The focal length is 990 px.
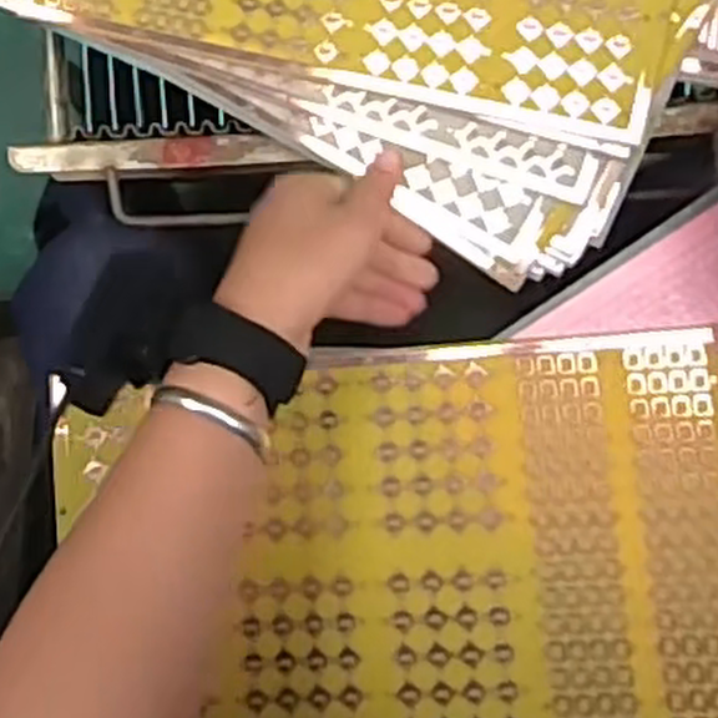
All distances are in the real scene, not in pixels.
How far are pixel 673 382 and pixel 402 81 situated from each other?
190 millimetres

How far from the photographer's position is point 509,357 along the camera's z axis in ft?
1.58

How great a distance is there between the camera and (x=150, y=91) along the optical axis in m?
0.49

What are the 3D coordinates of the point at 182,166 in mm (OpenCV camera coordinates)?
(-94, -103, 510)

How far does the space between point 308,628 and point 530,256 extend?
20.7 centimetres

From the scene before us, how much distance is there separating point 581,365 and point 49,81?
32.7cm

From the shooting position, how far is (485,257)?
19.77 inches

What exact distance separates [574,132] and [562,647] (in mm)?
240

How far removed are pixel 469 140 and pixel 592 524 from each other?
189mm

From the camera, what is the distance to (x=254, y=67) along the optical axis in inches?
19.14

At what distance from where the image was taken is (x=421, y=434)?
483 millimetres

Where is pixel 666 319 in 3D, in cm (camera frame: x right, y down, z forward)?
(14.0, -2.1, 48.4)

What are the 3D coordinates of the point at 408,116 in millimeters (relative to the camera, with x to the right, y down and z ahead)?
(24, -122, 489)

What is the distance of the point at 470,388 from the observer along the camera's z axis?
483mm

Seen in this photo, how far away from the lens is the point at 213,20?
0.48 metres

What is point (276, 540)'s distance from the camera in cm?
48.2

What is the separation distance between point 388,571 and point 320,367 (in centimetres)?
9.8

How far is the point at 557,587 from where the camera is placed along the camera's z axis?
1.589 ft
